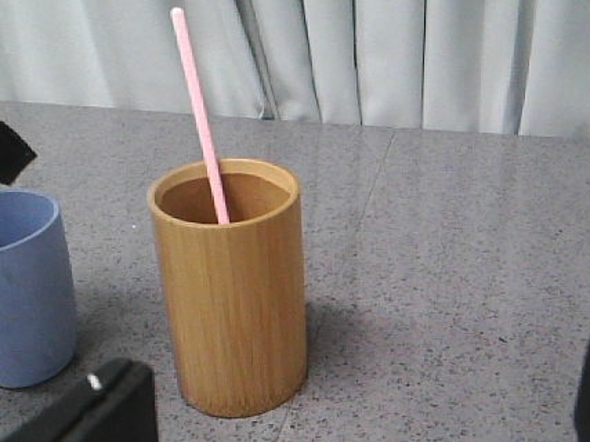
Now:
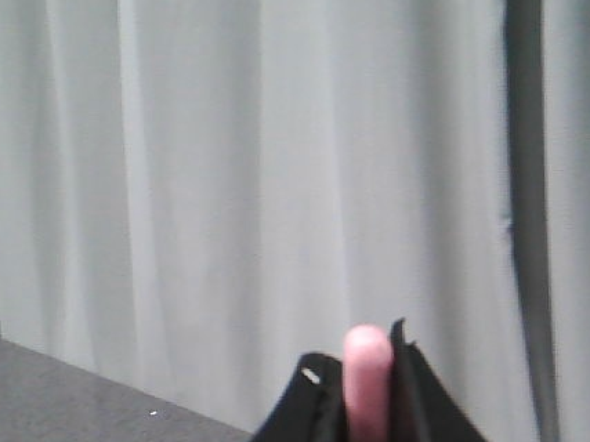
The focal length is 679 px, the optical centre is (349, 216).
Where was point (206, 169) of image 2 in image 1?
out of view
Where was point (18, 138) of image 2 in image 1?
out of view
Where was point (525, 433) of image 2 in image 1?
[231, 15]
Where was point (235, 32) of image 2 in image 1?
out of view
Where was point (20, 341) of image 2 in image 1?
out of view
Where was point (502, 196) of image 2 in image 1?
out of view
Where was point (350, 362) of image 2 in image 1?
moved
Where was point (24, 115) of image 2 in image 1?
out of view
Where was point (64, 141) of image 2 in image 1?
out of view
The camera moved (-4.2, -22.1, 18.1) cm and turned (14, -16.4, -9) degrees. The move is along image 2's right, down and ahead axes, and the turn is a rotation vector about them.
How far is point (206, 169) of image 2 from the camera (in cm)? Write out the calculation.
In image 1: out of view, so can't triangulate
Estimated depth ≈ 72.9 cm
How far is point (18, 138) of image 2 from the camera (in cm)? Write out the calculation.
In image 1: out of view, so can't triangulate
Estimated depth ≈ 88.7 cm
